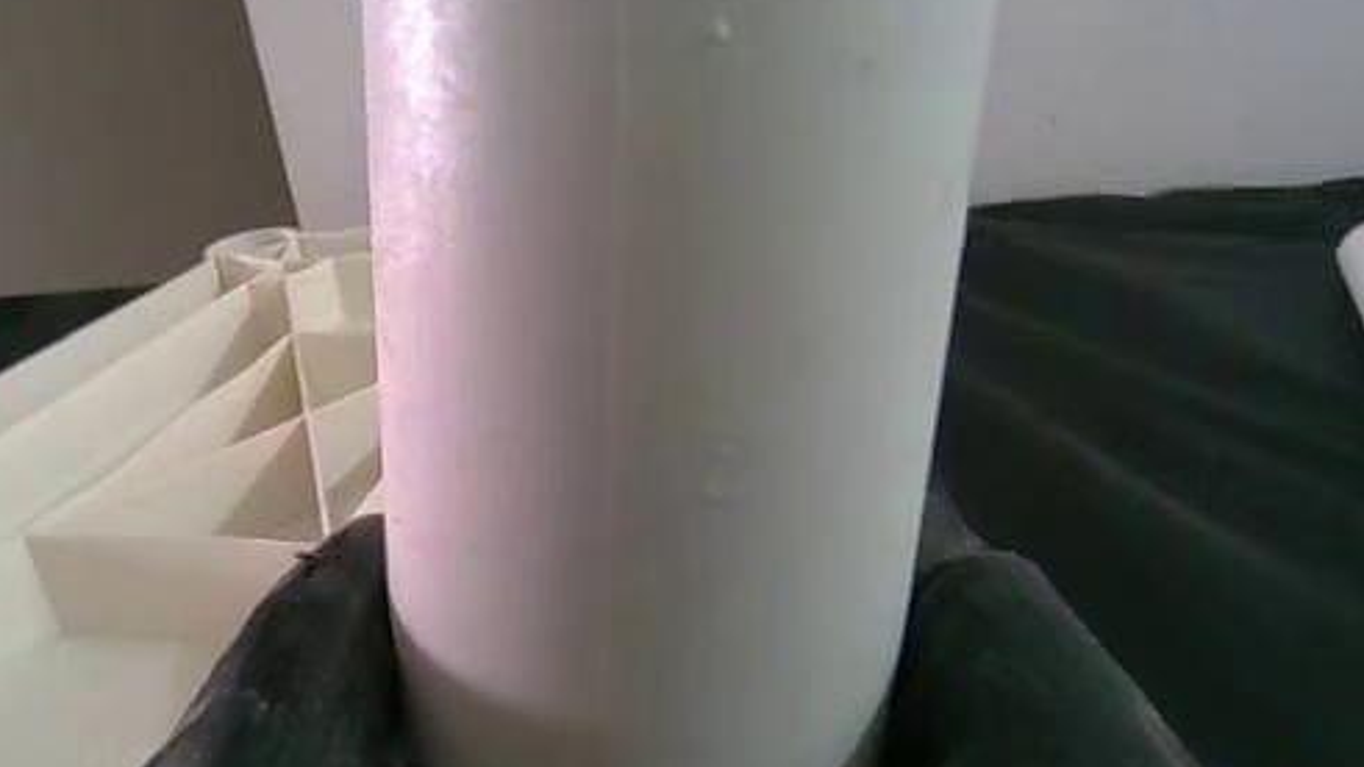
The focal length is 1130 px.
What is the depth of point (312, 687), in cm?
6.6
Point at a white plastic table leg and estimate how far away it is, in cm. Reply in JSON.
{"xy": [679, 37], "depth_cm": 5.6}
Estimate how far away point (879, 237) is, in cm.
6.0
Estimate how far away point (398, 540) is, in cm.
7.3
